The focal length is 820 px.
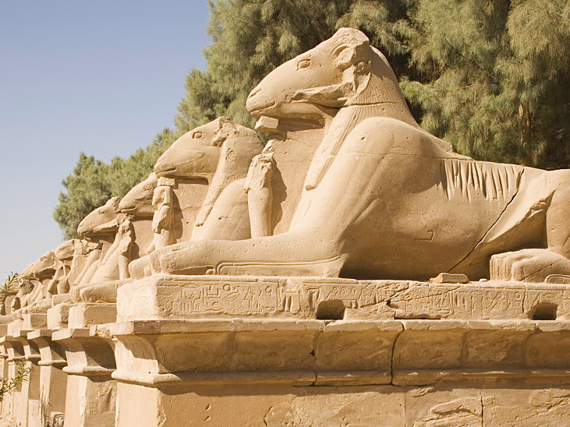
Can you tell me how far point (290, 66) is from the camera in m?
4.91

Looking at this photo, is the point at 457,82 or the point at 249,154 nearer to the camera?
the point at 249,154

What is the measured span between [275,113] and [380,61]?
69 cm

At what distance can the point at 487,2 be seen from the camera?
9756 millimetres

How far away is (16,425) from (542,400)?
7.99 m

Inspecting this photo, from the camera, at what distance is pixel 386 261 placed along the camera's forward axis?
443 centimetres

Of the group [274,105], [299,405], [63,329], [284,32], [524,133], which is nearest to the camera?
[299,405]

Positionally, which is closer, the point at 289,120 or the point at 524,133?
the point at 289,120

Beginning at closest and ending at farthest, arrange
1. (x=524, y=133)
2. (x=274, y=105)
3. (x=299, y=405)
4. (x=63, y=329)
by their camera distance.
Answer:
(x=299, y=405), (x=274, y=105), (x=63, y=329), (x=524, y=133)

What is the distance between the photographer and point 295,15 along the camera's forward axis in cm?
1335

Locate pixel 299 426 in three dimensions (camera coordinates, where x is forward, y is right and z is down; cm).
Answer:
(390, 7, 102)

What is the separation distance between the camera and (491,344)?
4.26m

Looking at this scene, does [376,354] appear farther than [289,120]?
No

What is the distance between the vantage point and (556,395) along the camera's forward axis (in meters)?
4.37

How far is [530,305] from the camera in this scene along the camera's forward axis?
4317mm

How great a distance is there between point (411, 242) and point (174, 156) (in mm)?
2928

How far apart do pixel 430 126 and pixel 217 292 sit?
25.2 feet

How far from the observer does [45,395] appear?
8.24 m

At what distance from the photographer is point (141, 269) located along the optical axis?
18.3ft

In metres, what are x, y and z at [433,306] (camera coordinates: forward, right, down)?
(4.12, 0.75, 0.47)

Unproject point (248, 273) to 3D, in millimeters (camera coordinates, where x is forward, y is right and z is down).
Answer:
(3983, -178, 294)

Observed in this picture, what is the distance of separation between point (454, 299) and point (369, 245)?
52 cm

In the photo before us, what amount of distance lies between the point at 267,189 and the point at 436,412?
1571 mm
